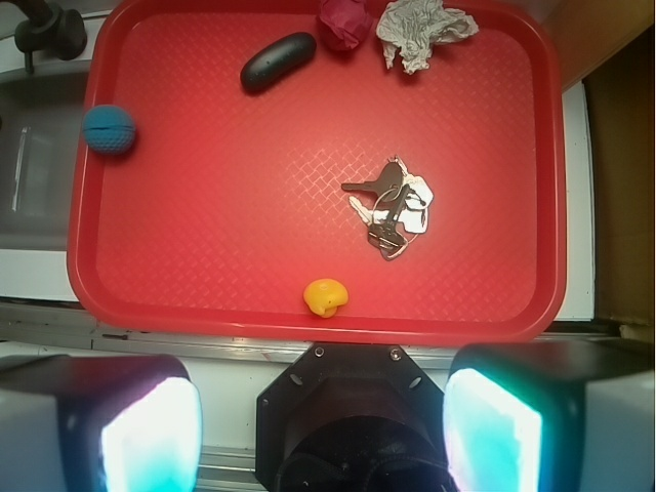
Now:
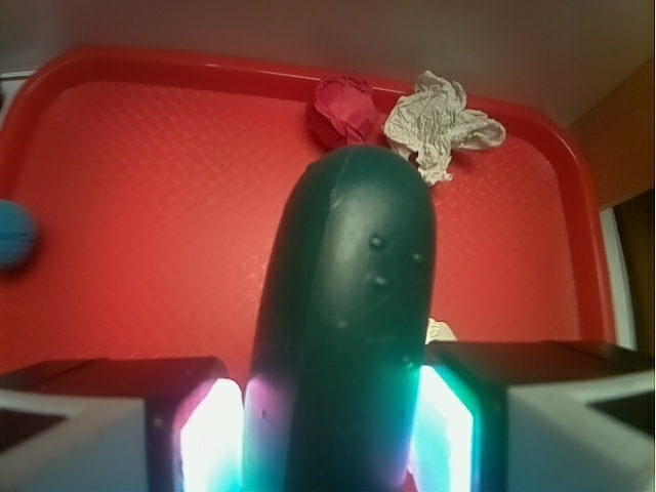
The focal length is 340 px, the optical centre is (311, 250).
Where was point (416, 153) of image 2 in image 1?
[400, 48]
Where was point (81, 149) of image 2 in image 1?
[154, 67]
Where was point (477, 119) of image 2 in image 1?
[452, 16]
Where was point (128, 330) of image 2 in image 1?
[202, 189]
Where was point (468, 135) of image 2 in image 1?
[443, 30]
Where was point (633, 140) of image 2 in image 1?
[588, 28]
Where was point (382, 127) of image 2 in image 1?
[375, 30]
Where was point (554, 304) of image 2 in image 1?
[514, 166]
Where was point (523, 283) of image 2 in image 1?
[488, 149]
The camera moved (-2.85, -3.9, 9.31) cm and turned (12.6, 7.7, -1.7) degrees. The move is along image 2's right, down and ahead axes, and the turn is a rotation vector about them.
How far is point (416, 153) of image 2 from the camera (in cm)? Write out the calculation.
In image 1: (400, 48)
Lens distortion: too large to triangulate
Depth: about 21.5 cm
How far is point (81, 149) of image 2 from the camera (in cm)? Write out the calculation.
In image 1: (154, 67)
Lens distortion: too large to triangulate
Depth: about 21.4 cm
